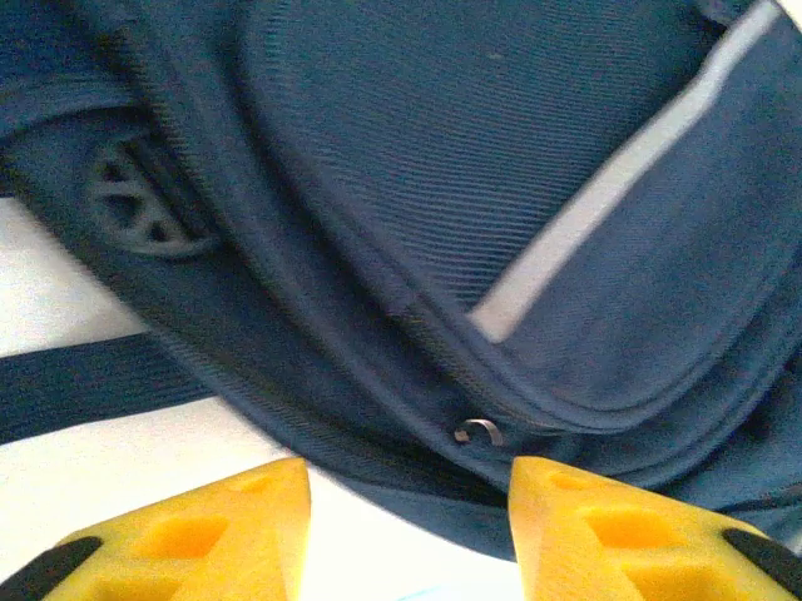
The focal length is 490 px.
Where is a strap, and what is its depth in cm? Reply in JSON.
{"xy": [57, 388], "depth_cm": 14.1}
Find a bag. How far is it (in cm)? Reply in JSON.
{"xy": [558, 232], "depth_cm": 14.6}
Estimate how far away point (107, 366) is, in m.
0.147
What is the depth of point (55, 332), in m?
0.145
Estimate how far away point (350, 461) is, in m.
0.129
